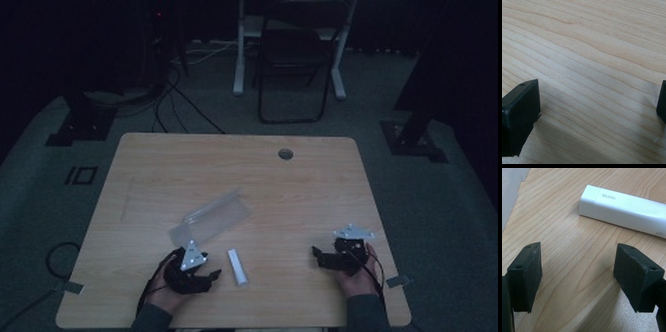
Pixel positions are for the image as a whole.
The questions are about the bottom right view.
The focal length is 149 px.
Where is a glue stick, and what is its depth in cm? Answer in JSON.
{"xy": [642, 214], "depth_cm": 11.1}
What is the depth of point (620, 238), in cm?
12.2
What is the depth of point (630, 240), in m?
0.121
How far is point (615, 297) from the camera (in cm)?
9.9
